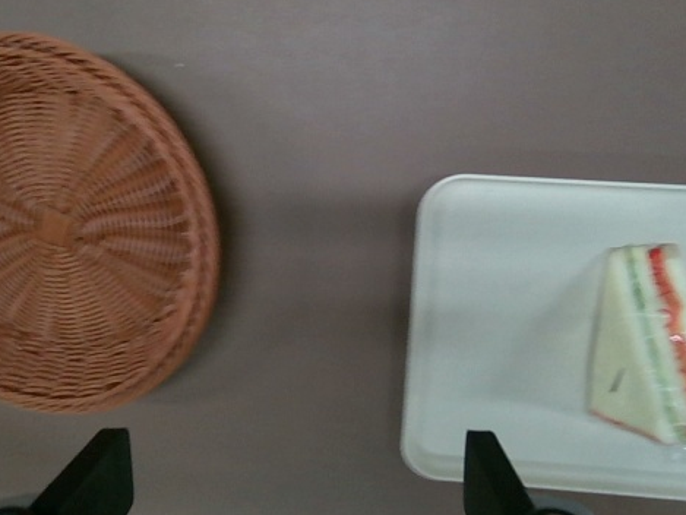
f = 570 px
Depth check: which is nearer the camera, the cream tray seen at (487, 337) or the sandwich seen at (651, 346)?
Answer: The sandwich
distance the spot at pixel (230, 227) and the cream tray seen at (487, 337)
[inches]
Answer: 9.0 inches
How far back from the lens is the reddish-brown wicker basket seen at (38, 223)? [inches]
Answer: 18.2 inches
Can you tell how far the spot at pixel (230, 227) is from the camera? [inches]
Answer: 18.2 inches
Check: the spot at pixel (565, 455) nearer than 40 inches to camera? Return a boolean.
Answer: True
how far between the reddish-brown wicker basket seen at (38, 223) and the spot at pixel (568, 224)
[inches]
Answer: 16.7 inches
